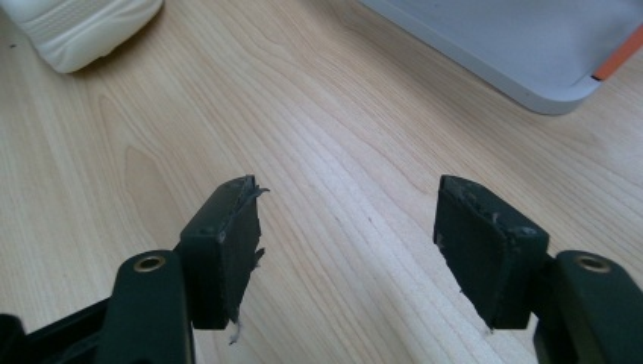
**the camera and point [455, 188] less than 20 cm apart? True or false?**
True

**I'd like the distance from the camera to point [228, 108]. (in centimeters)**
Somewhere near 23 cm.

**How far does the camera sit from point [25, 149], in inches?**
That's 9 in.

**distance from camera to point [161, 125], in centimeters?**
Approximately 23 cm.

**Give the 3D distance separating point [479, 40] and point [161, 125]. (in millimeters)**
roughly 221 mm

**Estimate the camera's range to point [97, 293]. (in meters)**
0.18 m, roughly.

